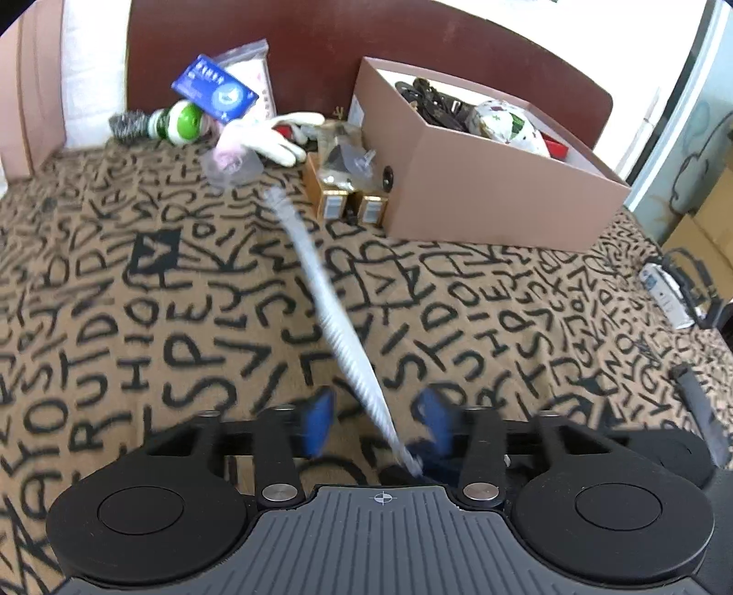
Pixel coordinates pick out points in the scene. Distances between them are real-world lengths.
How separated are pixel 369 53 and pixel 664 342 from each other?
56.2cm

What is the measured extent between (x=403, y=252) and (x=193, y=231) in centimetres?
18.5

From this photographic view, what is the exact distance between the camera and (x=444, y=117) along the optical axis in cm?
29.0

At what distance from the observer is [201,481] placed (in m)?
0.06

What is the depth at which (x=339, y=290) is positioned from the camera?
24.9 cm

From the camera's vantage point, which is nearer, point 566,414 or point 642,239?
point 566,414

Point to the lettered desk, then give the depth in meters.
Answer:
(138, 321), 0.187 meters

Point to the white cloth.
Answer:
(330,316)

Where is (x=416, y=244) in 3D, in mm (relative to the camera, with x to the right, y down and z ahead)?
(35, -62, 318)

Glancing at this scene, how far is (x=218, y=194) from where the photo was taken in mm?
290

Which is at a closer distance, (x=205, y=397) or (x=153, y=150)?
(x=205, y=397)

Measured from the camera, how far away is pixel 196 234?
0.25 meters

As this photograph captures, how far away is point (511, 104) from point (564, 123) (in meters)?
0.15

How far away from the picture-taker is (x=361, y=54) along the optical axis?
375mm

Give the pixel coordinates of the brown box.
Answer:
[486, 202]

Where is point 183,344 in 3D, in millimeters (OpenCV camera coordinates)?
(-122, 21, 186)

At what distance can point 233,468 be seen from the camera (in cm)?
14.3

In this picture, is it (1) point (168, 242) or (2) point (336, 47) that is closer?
(1) point (168, 242)

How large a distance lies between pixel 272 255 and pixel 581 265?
368 mm

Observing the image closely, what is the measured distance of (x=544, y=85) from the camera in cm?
45.6
